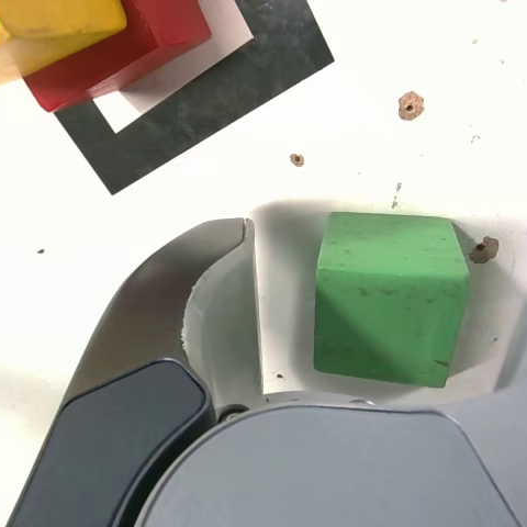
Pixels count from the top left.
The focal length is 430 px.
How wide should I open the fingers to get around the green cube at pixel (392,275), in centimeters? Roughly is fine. 4
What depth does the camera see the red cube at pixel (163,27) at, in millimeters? 103
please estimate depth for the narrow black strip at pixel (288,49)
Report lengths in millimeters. 129
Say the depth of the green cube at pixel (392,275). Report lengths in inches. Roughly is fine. 5
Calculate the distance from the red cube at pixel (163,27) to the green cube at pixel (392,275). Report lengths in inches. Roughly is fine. 3
